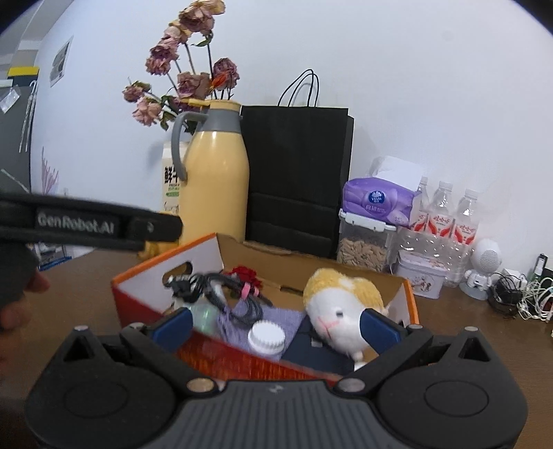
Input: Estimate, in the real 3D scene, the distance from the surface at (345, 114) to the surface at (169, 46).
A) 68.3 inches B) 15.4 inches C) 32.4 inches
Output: B
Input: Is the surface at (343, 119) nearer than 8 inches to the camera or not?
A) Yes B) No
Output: B
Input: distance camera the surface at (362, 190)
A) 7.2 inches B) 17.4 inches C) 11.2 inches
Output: B
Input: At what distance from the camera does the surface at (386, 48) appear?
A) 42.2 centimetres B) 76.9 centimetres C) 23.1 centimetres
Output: A
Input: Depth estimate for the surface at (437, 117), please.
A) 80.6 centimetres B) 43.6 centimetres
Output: B
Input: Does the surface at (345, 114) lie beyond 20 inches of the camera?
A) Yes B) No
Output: B
